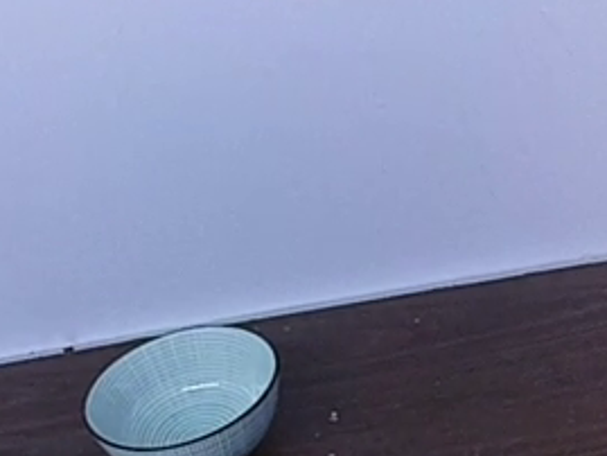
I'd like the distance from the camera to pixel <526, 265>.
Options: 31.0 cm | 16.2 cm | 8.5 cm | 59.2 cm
59.2 cm
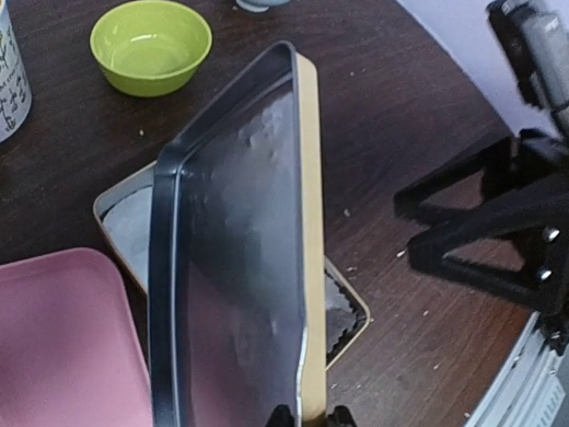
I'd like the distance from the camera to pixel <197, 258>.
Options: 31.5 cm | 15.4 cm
15.4 cm
